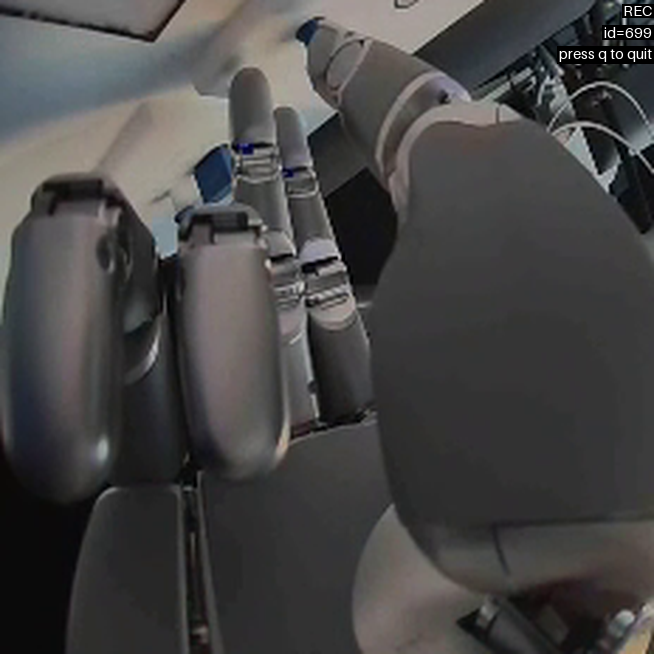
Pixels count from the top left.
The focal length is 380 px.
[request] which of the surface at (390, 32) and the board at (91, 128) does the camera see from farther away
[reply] surface at (390, 32)
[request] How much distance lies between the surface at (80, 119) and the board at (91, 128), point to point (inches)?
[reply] 0.3
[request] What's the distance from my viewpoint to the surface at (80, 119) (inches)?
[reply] 4.1
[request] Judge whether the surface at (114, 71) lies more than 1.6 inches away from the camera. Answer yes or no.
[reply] Yes.
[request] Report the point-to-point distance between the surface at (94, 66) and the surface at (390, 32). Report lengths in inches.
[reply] 5.3
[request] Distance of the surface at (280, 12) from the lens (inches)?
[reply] 4.0
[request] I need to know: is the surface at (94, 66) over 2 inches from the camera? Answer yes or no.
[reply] Yes.
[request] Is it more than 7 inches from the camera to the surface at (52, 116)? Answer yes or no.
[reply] No.
